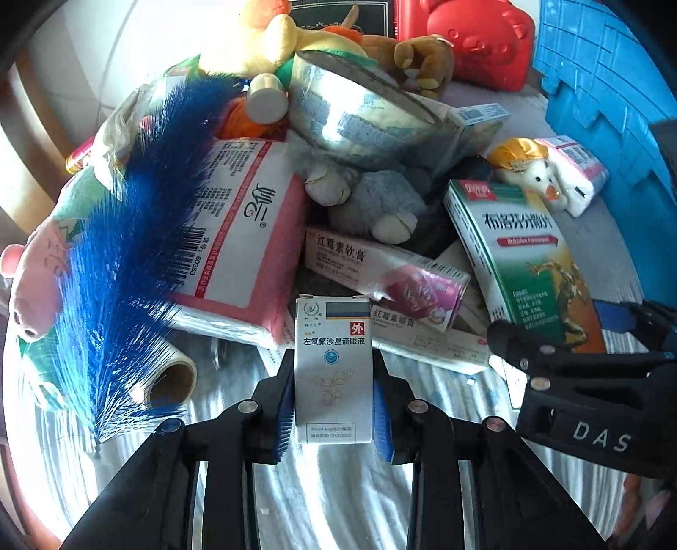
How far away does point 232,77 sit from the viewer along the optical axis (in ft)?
0.558

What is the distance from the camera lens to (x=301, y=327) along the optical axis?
0.102m

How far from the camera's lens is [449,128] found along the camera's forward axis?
5.75 inches

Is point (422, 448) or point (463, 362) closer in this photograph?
point (422, 448)

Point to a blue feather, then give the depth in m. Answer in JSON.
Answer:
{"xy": [123, 253], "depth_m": 0.086}

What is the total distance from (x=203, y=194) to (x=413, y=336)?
13.3cm

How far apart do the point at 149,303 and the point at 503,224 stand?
0.628 feet

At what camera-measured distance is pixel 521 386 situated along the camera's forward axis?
0.374 ft

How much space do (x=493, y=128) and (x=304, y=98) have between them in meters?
0.175

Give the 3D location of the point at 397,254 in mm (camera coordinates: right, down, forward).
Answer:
(33, -18, 130)

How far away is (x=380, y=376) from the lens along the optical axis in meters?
0.094

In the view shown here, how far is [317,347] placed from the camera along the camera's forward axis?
100mm

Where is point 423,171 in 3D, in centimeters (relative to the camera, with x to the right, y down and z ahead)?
(6.7, -8.7, 17.3)

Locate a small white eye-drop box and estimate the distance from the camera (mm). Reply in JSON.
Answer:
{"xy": [334, 368], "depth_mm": 97}

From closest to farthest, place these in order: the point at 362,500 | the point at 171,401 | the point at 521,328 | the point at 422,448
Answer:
the point at 422,448, the point at 521,328, the point at 362,500, the point at 171,401

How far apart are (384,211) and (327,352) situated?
80 mm

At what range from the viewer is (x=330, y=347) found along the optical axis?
100 millimetres

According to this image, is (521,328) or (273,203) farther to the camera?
(273,203)

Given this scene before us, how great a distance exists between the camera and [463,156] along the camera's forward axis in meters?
0.183
